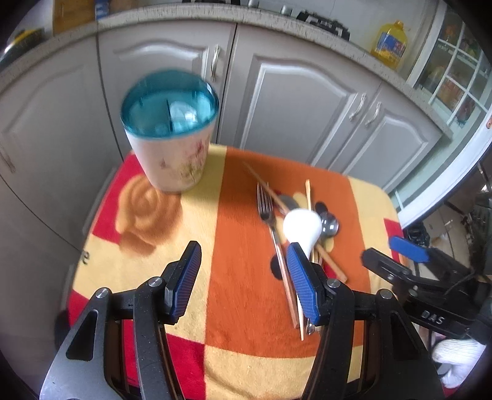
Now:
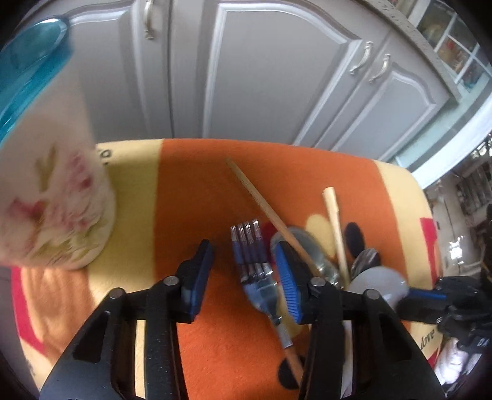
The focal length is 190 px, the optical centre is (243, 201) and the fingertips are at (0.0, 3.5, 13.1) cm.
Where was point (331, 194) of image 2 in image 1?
[308, 183]
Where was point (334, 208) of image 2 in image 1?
[309, 190]
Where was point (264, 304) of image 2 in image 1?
[267, 221]
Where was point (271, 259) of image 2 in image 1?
[273, 205]
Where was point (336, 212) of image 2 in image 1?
[310, 192]
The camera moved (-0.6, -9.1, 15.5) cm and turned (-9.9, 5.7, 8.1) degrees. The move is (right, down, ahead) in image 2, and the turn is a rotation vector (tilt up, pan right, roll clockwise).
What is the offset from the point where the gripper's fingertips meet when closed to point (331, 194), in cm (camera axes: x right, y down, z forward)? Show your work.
In image 1: (308, 183)
Lens distortion: small
Without the rotation = (308, 183) rotated by (9.9, -5.7, -8.1) degrees = (284, 142)
Disparity in y = 142 - 194 = -52 px
Pixels from centre = 142 - 201 = -59 px
Depth = (focal length * move down - pixels from centre * move ahead) / disparity = (190 * (-9.1) - (-59) * 15.5) / (-52) = (-1729 - (-914.5)) / (-52) = -814.5 / (-52) = 15.7 cm
Right of the camera: about 7.9 cm
Down from the camera: about -0.6 cm
Offset = (right, down, depth) - fingertips = (7.9, -0.6, 15.7) - (0.0, 3.5, 13.1) = (7.9, -4.1, 2.6) cm
Between the fingers? no
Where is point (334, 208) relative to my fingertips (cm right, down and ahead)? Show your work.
In image 1: (309, 190)
Lens distortion: small
Without the rotation = (309, 190) rotated by (9.9, -5.7, -8.1) degrees = (286, 149)
Disparity in y = 149 - 208 = -59 px
Pixels from centre = 149 - 201 = -52 px
Depth = (focal length * move down - pixels from centre * move ahead) / disparity = (190 * (-9.1) - (-52) * 15.5) / (-59) = (-1729 - (-806)) / (-59) = -923 / (-59) = 15.6 cm
Right of the camera: about 8.1 cm
Down from the camera: about 0.7 cm
Offset = (right, down, depth) - fingertips = (8.1, 0.7, 15.6) - (0.0, 3.5, 13.1) = (8.1, -2.8, 2.5) cm
Between the fingers? no
